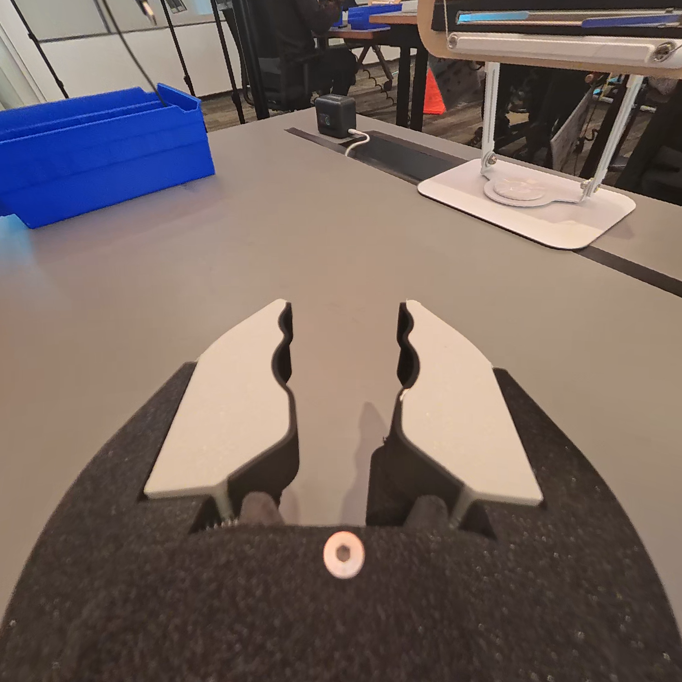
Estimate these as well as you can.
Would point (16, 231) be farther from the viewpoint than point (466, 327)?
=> Yep
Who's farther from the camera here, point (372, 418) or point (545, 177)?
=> point (545, 177)
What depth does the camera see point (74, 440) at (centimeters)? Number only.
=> 23.0
